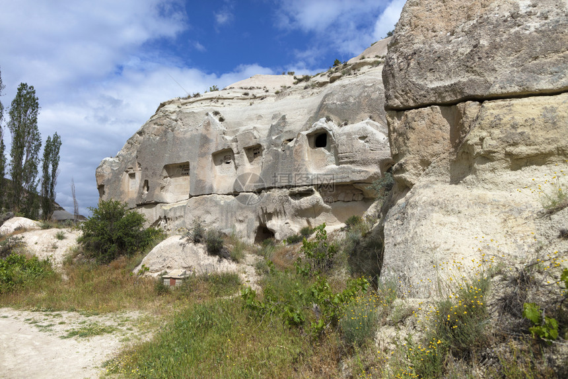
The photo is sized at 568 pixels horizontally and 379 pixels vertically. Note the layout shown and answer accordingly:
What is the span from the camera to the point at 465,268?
2.79 metres

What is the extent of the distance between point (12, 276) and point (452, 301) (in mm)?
8417

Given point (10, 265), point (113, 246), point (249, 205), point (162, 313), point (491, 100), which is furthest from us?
point (249, 205)

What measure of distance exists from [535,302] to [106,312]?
5.94 meters

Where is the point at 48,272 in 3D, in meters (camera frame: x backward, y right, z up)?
(-8.07, -5.41, -1.90)

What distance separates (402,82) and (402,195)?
4.59 ft

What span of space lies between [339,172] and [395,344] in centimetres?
841

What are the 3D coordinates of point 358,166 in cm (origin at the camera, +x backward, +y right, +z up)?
(-1045, 221, 70)

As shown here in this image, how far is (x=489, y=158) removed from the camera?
3.46 m

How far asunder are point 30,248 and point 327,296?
10040 millimetres

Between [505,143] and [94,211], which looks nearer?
[505,143]

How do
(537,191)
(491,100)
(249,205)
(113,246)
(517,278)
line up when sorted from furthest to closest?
(249,205)
(113,246)
(491,100)
(537,191)
(517,278)

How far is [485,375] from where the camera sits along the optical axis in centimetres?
205

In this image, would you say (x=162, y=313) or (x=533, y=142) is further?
(x=162, y=313)

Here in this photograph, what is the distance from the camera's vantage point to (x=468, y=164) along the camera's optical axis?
145 inches

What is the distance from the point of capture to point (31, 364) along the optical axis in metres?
3.80

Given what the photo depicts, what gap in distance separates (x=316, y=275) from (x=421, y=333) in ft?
9.33

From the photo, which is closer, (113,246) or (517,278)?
(517,278)

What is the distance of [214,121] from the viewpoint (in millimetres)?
14320

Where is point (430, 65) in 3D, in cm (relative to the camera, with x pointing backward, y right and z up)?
(-409, 171, 144)

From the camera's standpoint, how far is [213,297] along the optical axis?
598 centimetres

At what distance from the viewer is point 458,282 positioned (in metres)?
2.58

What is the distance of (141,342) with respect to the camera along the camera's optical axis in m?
4.27
